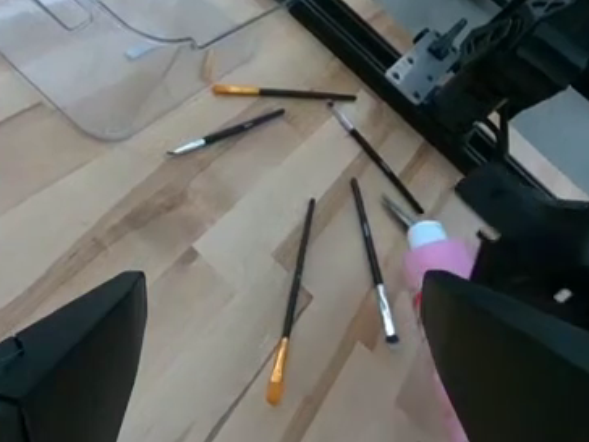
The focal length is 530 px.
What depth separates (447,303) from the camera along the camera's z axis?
0.099 meters

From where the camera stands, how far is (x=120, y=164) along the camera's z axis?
35.0 cm

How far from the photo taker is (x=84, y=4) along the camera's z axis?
0.272 meters

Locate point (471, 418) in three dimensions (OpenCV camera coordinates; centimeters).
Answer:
(3.0, 3.4, 9.4)

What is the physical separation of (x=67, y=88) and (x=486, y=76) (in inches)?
15.51

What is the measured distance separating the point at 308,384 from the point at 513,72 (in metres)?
0.348

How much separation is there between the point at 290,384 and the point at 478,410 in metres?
0.256

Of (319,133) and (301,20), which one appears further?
(301,20)

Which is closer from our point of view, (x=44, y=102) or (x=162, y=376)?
(x=162, y=376)

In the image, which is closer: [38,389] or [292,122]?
[38,389]

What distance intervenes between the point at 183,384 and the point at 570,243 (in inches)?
8.28

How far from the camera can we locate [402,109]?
1.891 feet

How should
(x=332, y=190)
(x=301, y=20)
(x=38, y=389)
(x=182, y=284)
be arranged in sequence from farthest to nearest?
(x=301, y=20) → (x=332, y=190) → (x=182, y=284) → (x=38, y=389)

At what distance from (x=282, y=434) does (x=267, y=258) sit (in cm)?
11.9

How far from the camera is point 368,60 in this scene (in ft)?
1.873

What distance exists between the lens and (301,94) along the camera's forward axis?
1.635ft

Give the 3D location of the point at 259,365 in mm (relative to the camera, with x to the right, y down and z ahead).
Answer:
(-23, 89, 330)

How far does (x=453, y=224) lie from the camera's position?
0.529m

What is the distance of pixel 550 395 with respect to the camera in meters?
0.075

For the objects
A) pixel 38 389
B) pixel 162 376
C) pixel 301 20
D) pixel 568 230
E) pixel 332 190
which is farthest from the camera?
pixel 301 20

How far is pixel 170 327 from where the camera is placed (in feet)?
1.016

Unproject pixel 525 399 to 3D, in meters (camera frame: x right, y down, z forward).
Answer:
(0.033, 0.025, 0.080)

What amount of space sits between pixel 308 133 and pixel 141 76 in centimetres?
20.3
